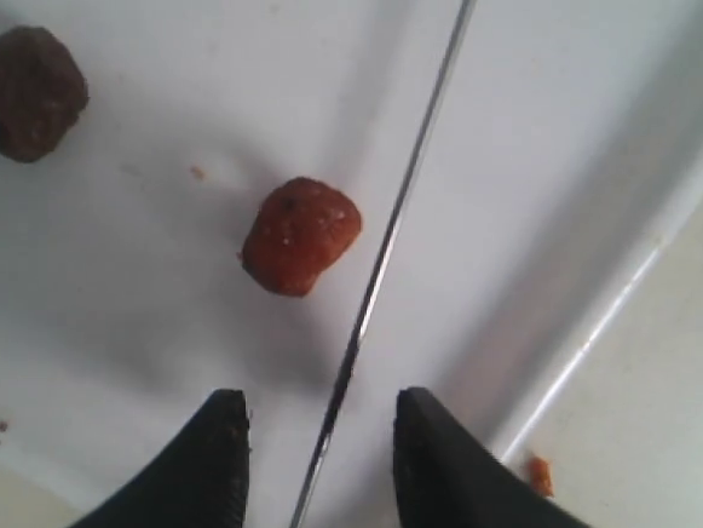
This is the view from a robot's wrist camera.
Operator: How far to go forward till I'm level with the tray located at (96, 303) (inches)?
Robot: Moving straight along its axis, the tool tip reaches the level of the tray located at (96, 303) after 0.9in.
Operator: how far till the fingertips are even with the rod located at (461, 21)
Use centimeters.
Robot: The remaining forward travel before the fingers are even with the rod located at (461, 21) is 3.6cm.
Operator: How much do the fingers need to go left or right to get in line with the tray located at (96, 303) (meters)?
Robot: I need to move sideways to line up with the tray located at (96, 303), and the move is 0.051m left.
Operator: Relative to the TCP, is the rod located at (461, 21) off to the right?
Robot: yes
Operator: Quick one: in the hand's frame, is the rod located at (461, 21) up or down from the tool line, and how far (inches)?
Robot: The TCP, moving up or down in the gripper frame to center on the rod located at (461, 21), needs to go 3.1in up.
